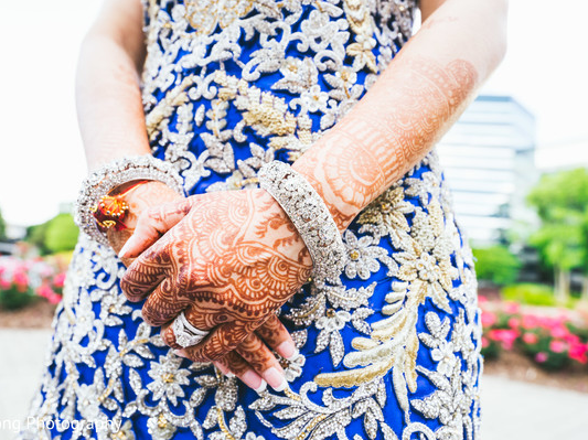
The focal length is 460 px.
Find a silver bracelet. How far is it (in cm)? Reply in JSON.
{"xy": [307, 218], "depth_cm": 25.2}
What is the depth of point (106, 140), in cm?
28.8
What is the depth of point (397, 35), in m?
0.29
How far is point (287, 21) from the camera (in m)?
0.28
